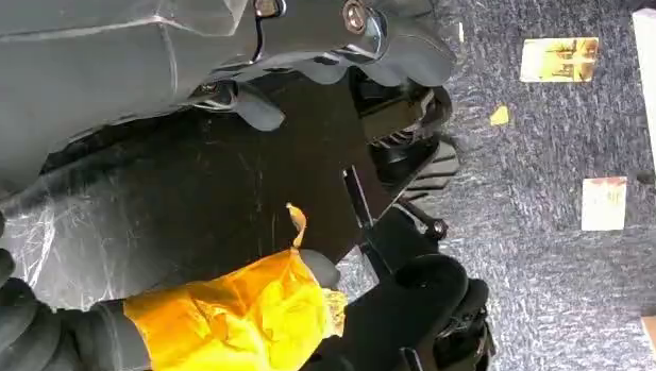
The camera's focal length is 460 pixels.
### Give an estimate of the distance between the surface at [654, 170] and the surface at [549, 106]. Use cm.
About 11.1 cm.

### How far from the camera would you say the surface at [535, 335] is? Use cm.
About 50.6 cm.

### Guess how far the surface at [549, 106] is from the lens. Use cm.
About 42.0 cm.

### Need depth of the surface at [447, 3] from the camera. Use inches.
About 15.9 in.

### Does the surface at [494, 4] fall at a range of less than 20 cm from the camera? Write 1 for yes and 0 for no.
0

